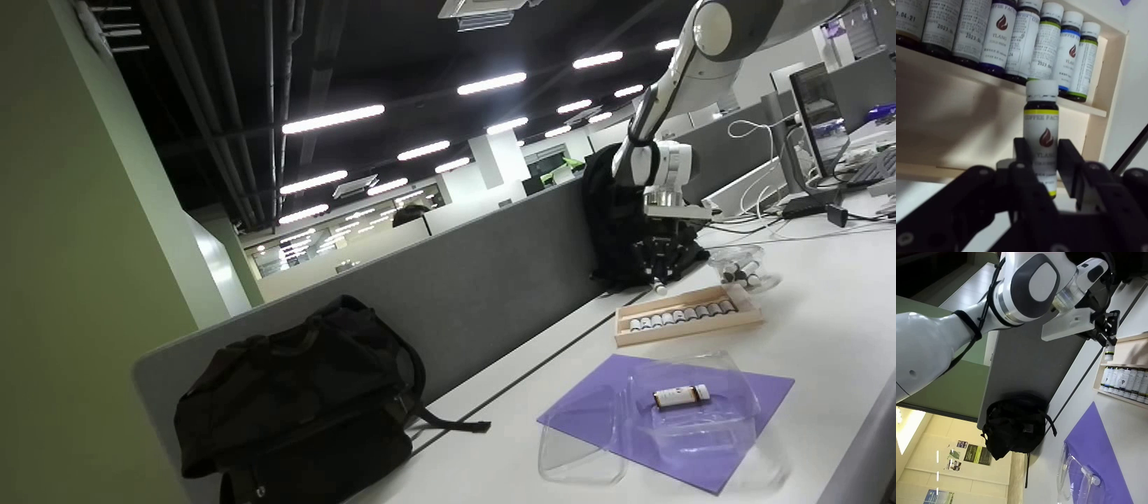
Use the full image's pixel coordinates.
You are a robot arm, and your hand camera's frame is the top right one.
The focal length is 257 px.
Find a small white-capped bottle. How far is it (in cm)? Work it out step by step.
Location: (1040, 122)
Edges: (1024, 138), (1058, 138)
Apparent span = 1058 − 1024 = 34 px
Physical span ≈ 2.1 cm
Depth = focal length × physical span ÷ apparent span = 257 × 2.1 ÷ 34 = 15.9 cm
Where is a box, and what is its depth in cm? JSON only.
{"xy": [919, 115], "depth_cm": 20.9}
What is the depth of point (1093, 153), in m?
0.275
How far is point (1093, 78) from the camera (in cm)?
28.3
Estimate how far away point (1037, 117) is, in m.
0.162
